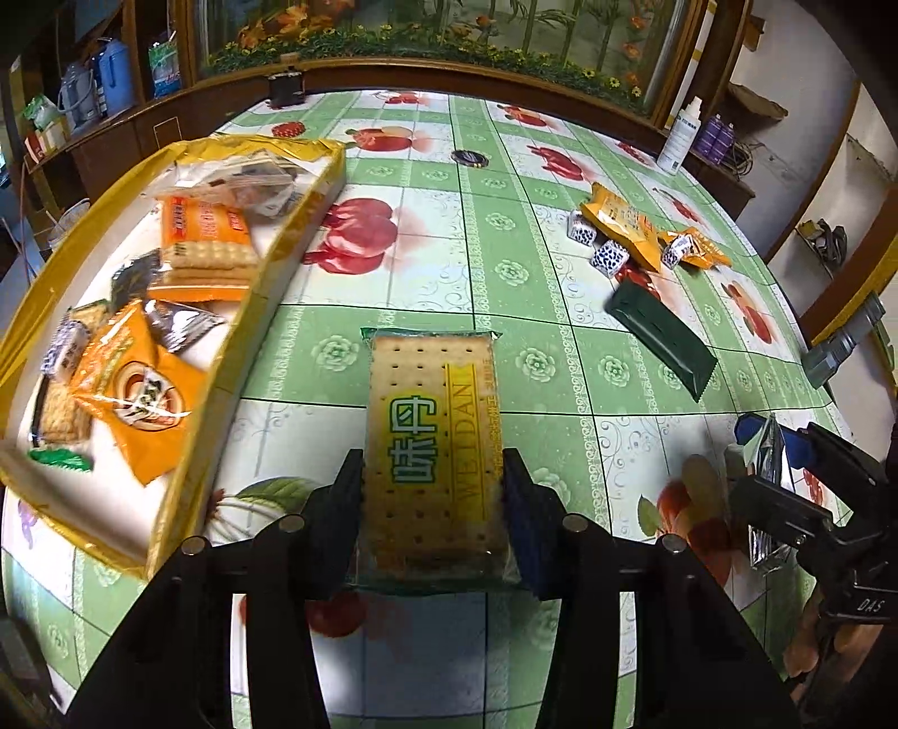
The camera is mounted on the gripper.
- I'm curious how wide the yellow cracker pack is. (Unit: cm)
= 4.5
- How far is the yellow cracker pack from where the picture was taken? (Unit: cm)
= 11.3
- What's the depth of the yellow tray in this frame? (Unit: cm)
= 14.8
